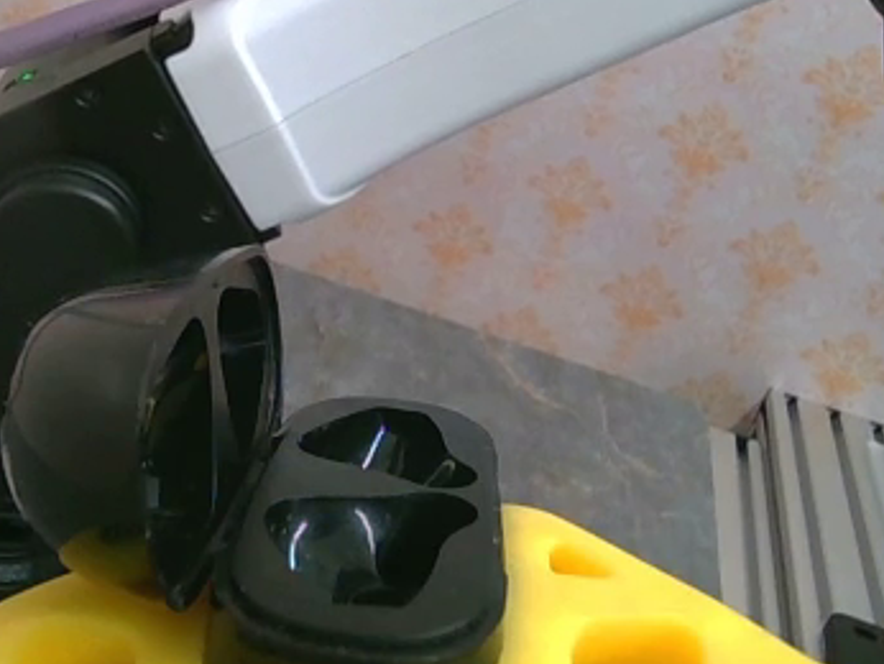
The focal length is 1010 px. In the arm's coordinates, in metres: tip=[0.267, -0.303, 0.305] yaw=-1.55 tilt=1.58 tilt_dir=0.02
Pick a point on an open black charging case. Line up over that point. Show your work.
Open black charging case: pixel (356, 540)
Where the gripper would land: (350, 581)
Gap right in the image ≈ -0.002 m
Gap up in the image ≈ -0.008 m, ignoring height (the point only appears above the landing spot because of the viewpoint)
Image right, in the arm's axes = (cos(yaw), sin(yaw)) = (cos(-1.55), sin(-1.55)) = (0.021, -1.000)
Image up, in the arm's axes = (-sin(yaw), cos(yaw)) = (1.000, 0.021)
Move = gap right * image right + gap up * image up = -0.002 * (0.021, -1.000) + (-0.008) * (1.000, 0.021) = (-0.008, 0.002) m
New position = tip + move = (0.267, -0.303) + (-0.008, 0.002) = (0.259, -0.301) m
Distance to move = sqrt((-0.008)^2 + 0.002^2) = 0.008 m
Lined up before the move (within 0.02 m)? 0.008 < 0.02, so yes
